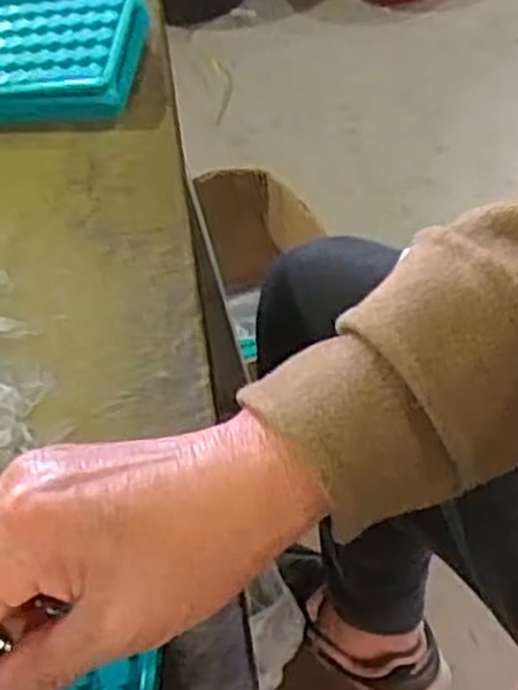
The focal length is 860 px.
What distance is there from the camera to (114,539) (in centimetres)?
25.5

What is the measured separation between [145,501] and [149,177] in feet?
0.85

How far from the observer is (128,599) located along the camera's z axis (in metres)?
0.26

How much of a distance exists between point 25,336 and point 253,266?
789 millimetres

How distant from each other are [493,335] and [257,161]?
4.311 ft

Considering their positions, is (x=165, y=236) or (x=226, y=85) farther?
(x=226, y=85)

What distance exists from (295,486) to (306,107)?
1.39 metres

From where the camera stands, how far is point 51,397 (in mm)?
396

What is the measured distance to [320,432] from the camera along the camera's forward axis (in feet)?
0.89

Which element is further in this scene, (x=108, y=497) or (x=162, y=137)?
(x=162, y=137)

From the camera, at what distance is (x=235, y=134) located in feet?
5.02

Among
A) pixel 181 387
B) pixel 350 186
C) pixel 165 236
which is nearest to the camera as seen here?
pixel 181 387

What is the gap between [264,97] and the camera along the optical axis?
1.59m

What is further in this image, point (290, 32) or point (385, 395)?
point (290, 32)

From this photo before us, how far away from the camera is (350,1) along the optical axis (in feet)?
5.78

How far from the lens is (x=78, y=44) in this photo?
20.10 inches

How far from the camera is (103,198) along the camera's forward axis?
469 mm

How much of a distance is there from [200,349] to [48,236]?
0.11m

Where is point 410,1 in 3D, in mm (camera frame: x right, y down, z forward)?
(300, -671, 1719)

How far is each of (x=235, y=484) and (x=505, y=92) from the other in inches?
55.86

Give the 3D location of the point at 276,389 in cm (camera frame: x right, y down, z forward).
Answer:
(0.6, 1.5, 29.0)

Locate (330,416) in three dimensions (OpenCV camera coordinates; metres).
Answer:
(0.023, 0.023, 0.273)

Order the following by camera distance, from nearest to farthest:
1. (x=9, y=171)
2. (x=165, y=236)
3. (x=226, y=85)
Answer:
(x=165, y=236) < (x=9, y=171) < (x=226, y=85)
